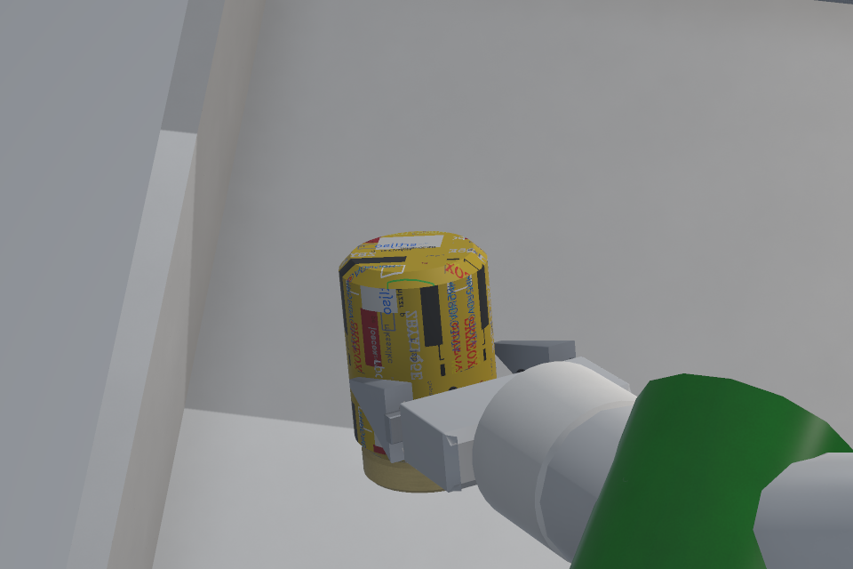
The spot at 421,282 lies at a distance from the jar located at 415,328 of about 0.02 m.
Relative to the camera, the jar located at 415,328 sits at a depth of 1.30 m.
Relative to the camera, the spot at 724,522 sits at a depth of 1.08 m.
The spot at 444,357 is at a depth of 1.31 m.
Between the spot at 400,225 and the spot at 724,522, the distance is 0.60 m.
